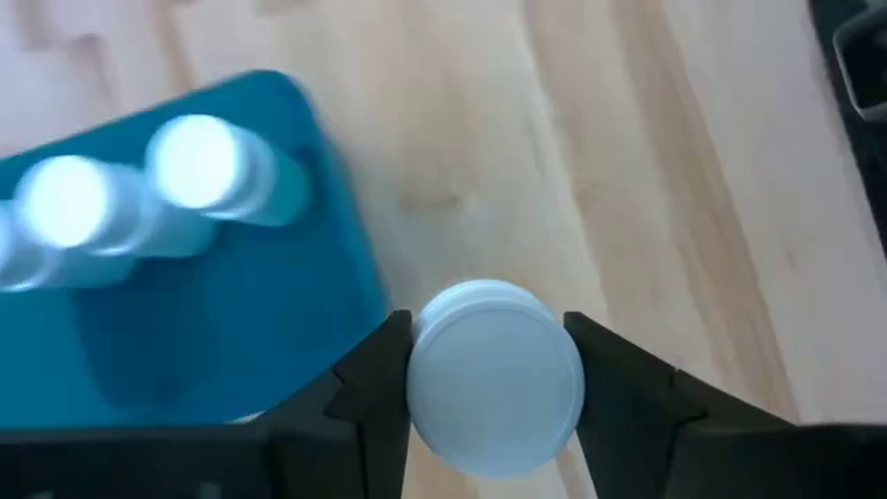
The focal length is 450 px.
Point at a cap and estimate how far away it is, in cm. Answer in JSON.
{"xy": [495, 377], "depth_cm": 8.5}
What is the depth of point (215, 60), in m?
0.241
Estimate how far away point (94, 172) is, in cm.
16.7
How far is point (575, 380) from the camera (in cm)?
8.5
